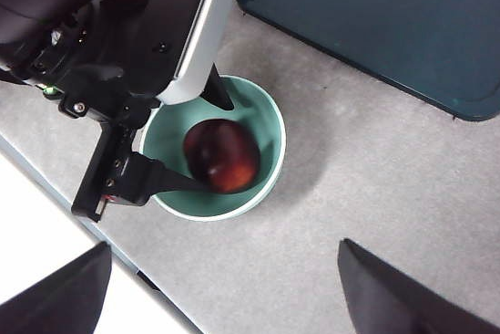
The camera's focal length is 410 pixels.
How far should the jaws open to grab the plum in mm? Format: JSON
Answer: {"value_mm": 58}
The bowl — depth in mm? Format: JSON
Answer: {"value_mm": 339}
